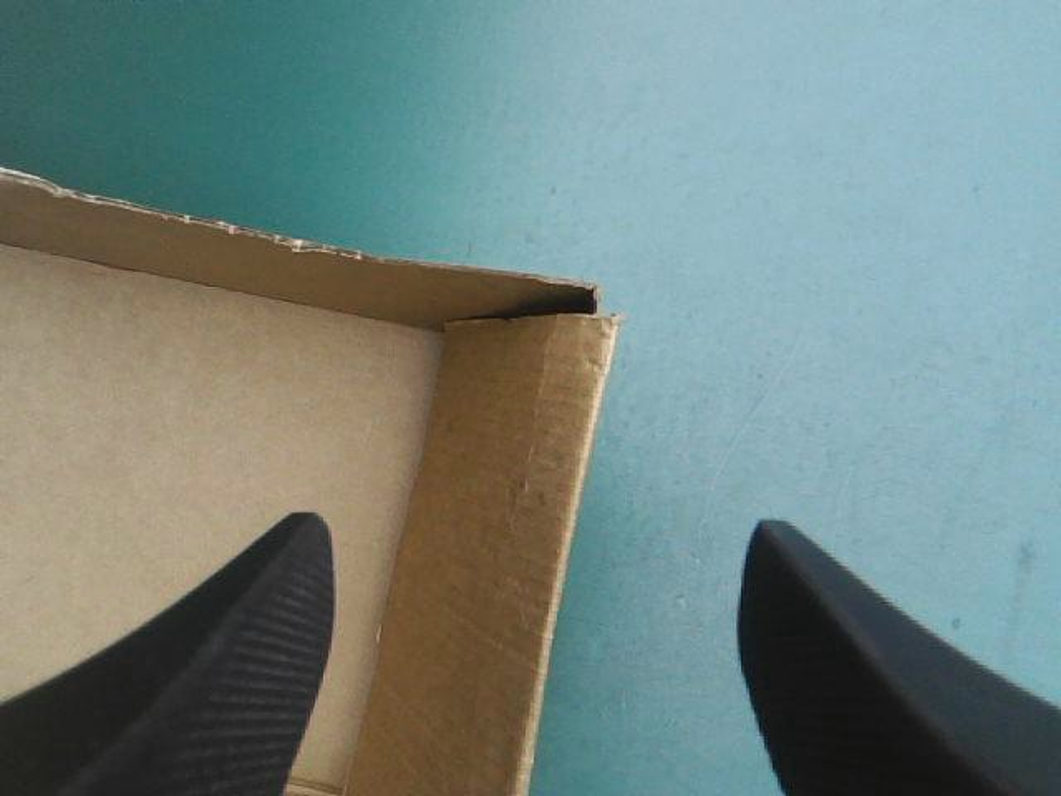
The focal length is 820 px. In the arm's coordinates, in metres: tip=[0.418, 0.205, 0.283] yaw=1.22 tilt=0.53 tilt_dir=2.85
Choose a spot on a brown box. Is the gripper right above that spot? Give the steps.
Brown box: at (211, 380)
Going straight down, the gripper lands at: (547, 525)
Gap right in the image ≈ -0.119 m
Gap up in the image ≈ 0.050 m
Image right, in the arm's axes = (cos(yaw), sin(yaw)) = (cos(1.22), sin(1.22)) = (0.344, 0.939)
Image up, in the arm's axes = (-sin(yaw), cos(yaw)) = (-0.939, 0.344)
Move = gap right × image right + gap up × image up = -0.119 × (0.344, 0.939) + 0.050 × (-0.939, 0.344) = (-0.088, -0.095) m
Goal = tip + move = (0.418, 0.205) + (-0.088, -0.095) = (0.330, 0.110) m
Distance to move = √((-0.088)² + (-0.095)²) = 0.129 m
Lined up (within 0.02 m)? 0.129 ≥ 0.02, so no
